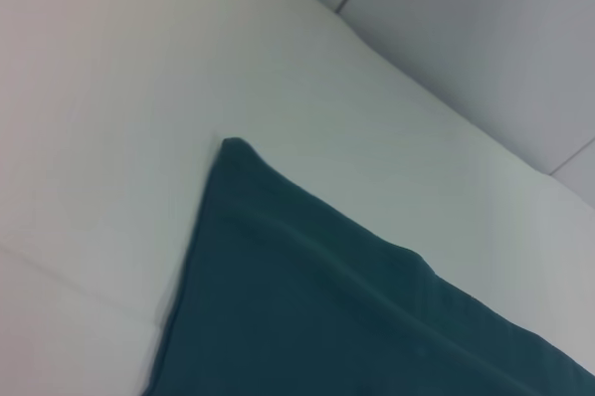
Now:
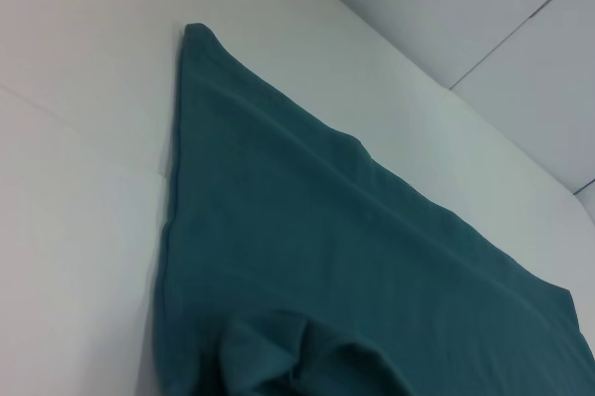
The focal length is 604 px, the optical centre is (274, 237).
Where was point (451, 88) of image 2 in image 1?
[551, 173]
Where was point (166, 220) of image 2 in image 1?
[147, 385]
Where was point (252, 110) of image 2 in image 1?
[287, 232]
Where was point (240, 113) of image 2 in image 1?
[271, 237]
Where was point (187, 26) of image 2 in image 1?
[225, 141]
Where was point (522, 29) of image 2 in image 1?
out of view
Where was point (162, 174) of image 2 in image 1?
[157, 325]
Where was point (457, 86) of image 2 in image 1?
[559, 171]
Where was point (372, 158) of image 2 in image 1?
[436, 274]
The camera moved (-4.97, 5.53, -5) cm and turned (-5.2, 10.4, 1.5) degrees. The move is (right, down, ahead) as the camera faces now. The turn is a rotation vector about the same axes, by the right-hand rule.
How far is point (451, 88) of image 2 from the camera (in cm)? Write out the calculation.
In image 1: (551, 173)
Lens distortion: small
With the camera's turn undone = (551, 173) rotated by (5.2, -10.4, -1.5) degrees = (428, 117)
Shift in y = 117 − 88 = 29 px
Pixels from centre = 117 − 237 = -120 px
Depth = (focal length × move down − pixels from centre × move ahead) / shift = (604 × 5.53 − (-120) × (-5)) / 29 = (3340.12 − 600) / 29 = 2740.12 / 29 = 94.5 cm
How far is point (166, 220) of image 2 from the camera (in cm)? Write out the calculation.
In image 1: (147, 385)
Lens distortion: small
With the camera's turn undone = (147, 385) rotated by (5.2, -10.4, -1.5) degrees = (34, 339)
Shift in x = 34 − 166 = -132 px
Pixels from centre = 34 − 274 = -240 px
Depth = (focal length × move right − pixels from centre × move ahead) / shift = (604 × (-4.97) − (-240) × (-5)) / (-132) = (-3001.88 − 1200) / (-132) = -4201.88 / (-132) = 31.8 cm
